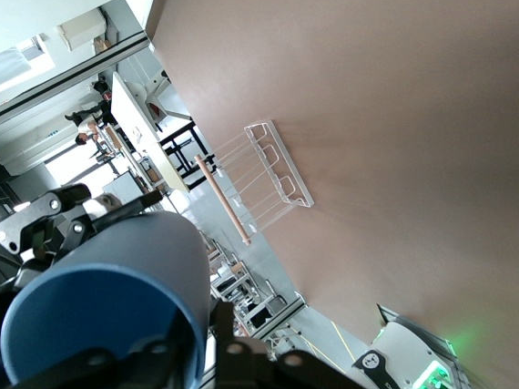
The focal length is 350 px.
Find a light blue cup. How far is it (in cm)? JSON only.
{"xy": [113, 295], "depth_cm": 19.8}
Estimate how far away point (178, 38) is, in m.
0.972
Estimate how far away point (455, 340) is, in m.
0.669
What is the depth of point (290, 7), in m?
0.525
